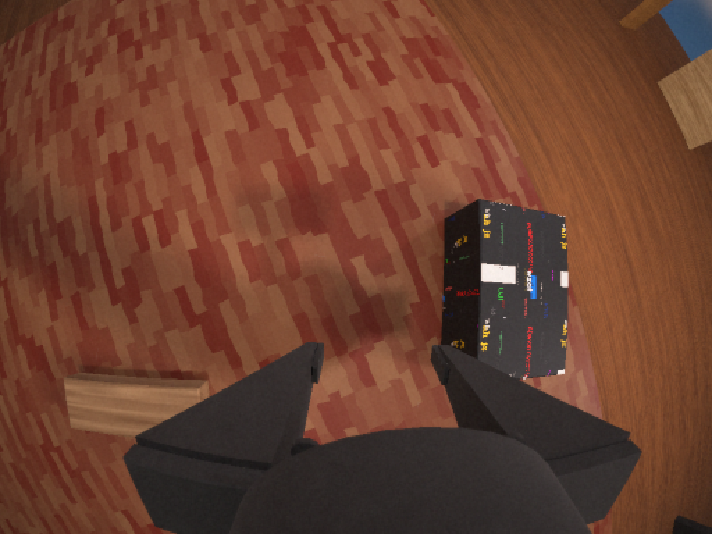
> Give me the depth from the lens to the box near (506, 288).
7.4 in
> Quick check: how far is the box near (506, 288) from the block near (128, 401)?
9.4 in
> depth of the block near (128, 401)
6.5 in
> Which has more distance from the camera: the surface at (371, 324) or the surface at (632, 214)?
the surface at (632, 214)
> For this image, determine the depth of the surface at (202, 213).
8.3 in
